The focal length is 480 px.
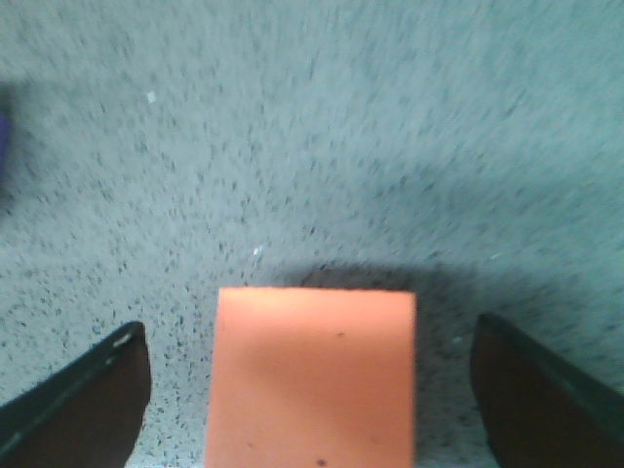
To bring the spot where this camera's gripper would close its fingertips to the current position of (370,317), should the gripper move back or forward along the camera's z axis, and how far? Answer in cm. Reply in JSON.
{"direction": "forward", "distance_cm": 2.3}

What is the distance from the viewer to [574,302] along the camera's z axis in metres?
0.19

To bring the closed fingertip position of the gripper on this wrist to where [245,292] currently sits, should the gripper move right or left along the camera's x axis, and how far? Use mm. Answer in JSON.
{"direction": "left", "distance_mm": 22}

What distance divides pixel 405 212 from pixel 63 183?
161 mm

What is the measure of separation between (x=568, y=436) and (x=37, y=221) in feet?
0.75

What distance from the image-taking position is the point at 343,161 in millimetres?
221

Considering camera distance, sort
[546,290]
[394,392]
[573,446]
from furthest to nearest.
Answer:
1. [546,290]
2. [394,392]
3. [573,446]

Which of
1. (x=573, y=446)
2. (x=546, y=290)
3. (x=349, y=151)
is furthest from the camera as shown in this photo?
(x=349, y=151)

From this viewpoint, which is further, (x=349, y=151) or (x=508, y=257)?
(x=349, y=151)

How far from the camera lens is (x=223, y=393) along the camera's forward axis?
0.14m

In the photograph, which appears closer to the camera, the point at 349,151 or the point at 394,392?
the point at 394,392

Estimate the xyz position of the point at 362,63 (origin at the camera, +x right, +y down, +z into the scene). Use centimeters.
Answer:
(2.6, -7.7, 23.3)

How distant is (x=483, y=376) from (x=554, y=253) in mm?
111

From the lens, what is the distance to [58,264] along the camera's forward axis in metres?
0.22

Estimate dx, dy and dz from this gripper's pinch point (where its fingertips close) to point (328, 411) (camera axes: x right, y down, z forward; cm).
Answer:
(0.2, 2.1, 1.7)

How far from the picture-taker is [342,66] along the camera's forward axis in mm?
234

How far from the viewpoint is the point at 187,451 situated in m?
0.19

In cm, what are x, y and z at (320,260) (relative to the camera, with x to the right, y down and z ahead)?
(0.5, 1.7, 20.9)

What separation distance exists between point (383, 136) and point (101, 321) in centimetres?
15.1

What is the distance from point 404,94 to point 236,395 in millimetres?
155

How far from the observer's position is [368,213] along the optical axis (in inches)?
8.37

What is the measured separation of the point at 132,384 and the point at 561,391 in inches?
3.23

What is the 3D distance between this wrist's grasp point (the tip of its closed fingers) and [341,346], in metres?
0.02

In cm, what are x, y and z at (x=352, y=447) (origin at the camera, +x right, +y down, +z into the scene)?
(1.2, 6.1, 13.1)

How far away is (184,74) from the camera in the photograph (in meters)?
0.24

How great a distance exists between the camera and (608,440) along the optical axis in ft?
0.22
